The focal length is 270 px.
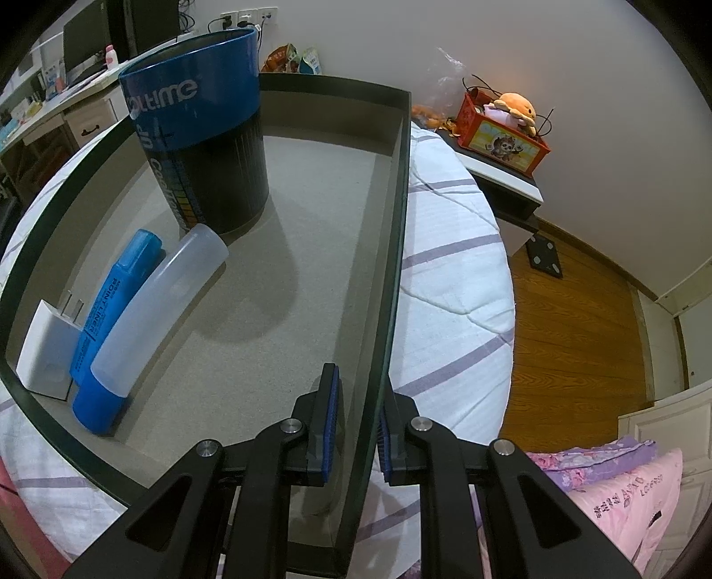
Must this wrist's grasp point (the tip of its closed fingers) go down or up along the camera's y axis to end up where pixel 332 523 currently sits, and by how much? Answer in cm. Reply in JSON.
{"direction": "down", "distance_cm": 6.5}

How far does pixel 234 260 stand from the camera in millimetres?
149

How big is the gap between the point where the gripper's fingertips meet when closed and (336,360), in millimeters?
13

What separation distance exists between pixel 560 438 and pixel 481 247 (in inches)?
48.41

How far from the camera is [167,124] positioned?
0.075 meters

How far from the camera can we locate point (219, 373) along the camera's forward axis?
4.84 inches

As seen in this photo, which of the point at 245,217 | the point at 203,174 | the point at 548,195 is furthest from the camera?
the point at 548,195

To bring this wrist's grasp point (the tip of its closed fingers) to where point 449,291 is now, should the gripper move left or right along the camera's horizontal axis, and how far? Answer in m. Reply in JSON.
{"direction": "right", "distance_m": 0.062}

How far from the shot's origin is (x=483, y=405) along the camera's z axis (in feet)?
0.462

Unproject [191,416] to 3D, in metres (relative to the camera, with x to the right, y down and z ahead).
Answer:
(-0.079, 0.055, 0.111)

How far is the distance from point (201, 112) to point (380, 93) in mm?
164

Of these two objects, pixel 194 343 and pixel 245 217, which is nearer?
pixel 194 343

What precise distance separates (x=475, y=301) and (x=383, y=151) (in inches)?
5.81

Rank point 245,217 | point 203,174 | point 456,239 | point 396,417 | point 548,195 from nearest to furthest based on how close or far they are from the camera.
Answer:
point 396,417 < point 203,174 < point 245,217 < point 456,239 < point 548,195

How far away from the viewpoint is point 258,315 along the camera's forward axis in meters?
0.139

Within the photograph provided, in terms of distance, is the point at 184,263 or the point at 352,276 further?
the point at 352,276

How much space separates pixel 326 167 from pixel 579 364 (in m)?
1.481

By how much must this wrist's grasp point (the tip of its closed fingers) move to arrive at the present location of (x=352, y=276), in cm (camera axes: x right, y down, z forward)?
(0.0, -5.3, 2.6)

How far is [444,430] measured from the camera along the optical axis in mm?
75

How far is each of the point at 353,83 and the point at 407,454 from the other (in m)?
0.250

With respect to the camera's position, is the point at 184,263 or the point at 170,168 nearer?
the point at 170,168

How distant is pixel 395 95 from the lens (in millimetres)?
178

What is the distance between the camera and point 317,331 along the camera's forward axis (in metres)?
0.140

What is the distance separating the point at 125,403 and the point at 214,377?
6.1 cm

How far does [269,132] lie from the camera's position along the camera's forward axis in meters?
0.205

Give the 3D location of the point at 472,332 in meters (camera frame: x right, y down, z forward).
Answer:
(0.075, 0.017, 0.158)

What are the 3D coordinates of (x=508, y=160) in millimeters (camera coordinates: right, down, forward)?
(592, -545, 804)
